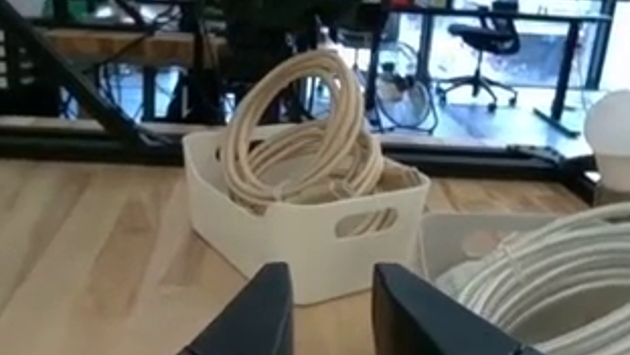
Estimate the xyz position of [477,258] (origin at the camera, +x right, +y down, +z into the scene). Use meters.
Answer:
(0.112, 0.056, 0.464)

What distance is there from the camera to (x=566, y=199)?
74.9cm

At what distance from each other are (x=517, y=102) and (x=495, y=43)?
1.465 ft

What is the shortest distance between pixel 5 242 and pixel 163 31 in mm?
1286

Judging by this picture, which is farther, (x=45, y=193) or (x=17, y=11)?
(x=17, y=11)

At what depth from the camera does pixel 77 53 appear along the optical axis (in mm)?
1690

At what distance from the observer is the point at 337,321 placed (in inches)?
18.12

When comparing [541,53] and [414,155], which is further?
[541,53]

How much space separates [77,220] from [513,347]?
1.839ft

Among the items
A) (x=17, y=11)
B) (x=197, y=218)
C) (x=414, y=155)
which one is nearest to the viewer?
(x=197, y=218)

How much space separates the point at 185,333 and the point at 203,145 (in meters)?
0.212

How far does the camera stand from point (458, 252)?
463mm

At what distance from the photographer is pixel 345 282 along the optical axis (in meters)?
0.492

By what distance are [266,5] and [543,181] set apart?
16.98 inches

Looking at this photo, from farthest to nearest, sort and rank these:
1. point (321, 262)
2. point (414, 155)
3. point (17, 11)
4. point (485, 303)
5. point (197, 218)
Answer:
1. point (414, 155)
2. point (17, 11)
3. point (197, 218)
4. point (321, 262)
5. point (485, 303)

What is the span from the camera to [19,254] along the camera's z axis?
51.2cm

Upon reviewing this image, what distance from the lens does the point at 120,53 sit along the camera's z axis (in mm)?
1691

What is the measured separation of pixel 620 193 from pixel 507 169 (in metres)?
0.279

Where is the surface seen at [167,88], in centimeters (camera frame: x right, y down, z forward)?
(-42.7, -25.7, 189.1)

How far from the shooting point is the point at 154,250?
540mm

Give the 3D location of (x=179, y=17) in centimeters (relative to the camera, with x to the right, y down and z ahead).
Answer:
(-38.5, -45.2, 185.6)

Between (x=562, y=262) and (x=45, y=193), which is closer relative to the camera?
(x=562, y=262)

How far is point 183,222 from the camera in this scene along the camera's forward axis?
601 mm
